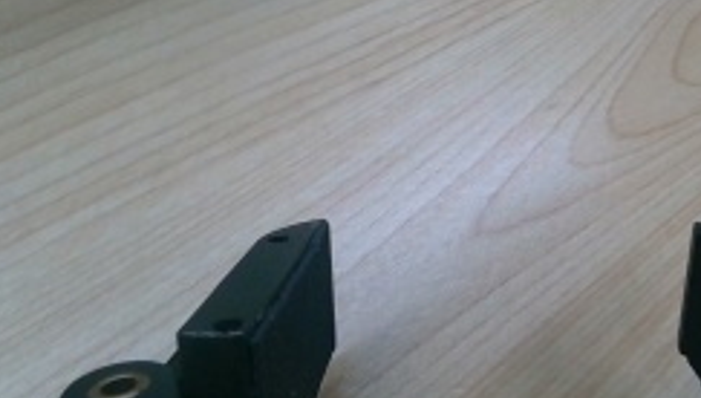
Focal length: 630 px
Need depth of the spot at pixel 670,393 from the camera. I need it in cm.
10.9 cm
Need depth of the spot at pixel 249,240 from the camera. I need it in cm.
13.0 cm
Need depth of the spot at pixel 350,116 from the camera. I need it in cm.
14.8 cm
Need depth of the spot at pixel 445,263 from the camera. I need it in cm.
12.6 cm
